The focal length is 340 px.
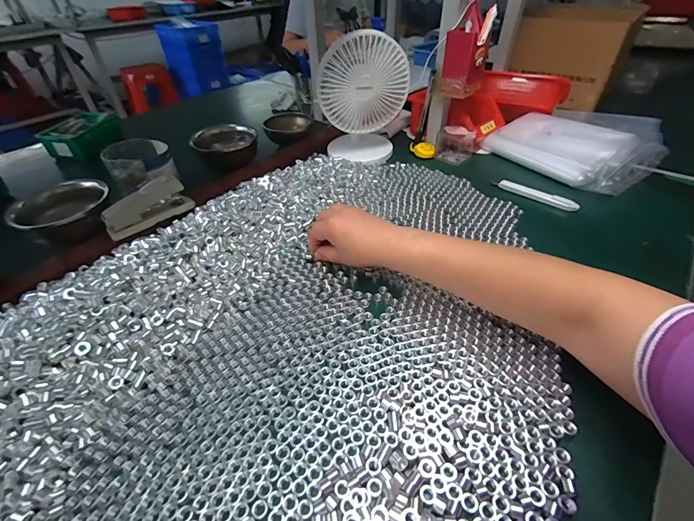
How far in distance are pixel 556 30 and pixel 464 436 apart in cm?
89.9

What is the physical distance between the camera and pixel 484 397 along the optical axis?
0.311m

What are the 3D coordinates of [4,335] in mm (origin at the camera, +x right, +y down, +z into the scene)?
(-335, 73, 329)

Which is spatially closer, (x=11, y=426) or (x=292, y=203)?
(x=11, y=426)

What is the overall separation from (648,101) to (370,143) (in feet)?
4.804

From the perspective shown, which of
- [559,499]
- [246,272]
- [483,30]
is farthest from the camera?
[483,30]

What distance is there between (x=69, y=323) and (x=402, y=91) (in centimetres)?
59.7

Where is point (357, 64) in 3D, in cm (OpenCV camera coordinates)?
(1.7, -32.9, 56.5)

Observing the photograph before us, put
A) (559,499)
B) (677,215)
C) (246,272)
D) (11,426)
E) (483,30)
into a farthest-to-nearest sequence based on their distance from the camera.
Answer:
(483,30) > (677,215) > (246,272) > (11,426) > (559,499)

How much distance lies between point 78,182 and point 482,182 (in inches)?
26.22

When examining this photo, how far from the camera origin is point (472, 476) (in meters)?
0.265

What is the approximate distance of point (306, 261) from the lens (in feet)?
1.526

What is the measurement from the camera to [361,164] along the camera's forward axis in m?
0.650

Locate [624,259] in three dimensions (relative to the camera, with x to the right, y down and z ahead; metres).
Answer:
(0.365, -0.002, 0.444)

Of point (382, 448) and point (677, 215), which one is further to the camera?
point (677, 215)

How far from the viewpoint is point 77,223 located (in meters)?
0.494

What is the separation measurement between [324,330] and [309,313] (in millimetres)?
31

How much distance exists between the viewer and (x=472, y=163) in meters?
0.678

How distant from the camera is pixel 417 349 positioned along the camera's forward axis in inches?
13.85

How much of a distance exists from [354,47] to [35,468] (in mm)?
645

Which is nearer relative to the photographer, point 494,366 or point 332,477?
point 332,477

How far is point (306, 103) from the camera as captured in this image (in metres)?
0.872

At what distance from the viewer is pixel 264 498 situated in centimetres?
26.3
